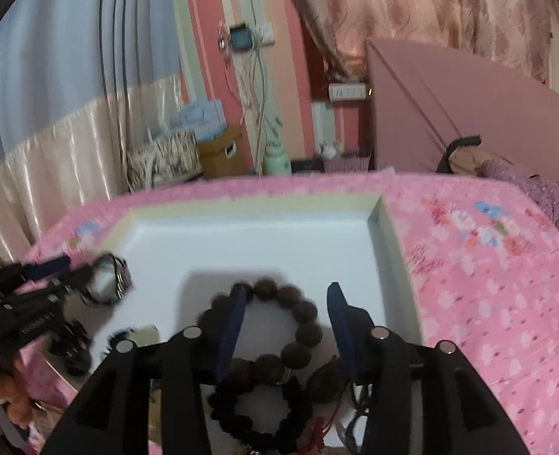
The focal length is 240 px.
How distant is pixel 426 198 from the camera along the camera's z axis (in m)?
0.248

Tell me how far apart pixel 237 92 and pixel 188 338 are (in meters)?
0.989

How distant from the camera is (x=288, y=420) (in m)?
0.102

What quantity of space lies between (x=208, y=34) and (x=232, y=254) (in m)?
0.957

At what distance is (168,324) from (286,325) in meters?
0.105

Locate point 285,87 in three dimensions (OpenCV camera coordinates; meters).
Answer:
(0.022, -0.548, 0.812)

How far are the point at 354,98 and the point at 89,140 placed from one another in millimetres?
887

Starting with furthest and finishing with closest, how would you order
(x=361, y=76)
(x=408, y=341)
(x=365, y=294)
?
(x=361, y=76), (x=365, y=294), (x=408, y=341)

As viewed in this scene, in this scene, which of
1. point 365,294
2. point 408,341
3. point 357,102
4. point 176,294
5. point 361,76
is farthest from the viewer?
point 357,102

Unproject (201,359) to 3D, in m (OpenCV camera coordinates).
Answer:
(-0.027, 0.045, 0.068)

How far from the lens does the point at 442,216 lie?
0.712 ft

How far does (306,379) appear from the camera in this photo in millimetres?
130

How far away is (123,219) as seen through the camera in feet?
0.892

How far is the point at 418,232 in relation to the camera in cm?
21.0

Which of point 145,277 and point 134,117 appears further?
point 134,117

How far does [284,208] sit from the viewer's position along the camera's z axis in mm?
255

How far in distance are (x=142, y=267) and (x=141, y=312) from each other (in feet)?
0.218

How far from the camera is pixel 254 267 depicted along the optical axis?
0.220 metres

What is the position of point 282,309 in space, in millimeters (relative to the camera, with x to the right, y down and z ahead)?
(2, 65, 179)

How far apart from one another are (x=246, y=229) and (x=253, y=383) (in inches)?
6.71

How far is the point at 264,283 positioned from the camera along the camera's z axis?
0.183m

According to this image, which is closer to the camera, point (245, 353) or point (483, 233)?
point (245, 353)

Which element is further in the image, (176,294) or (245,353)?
(176,294)
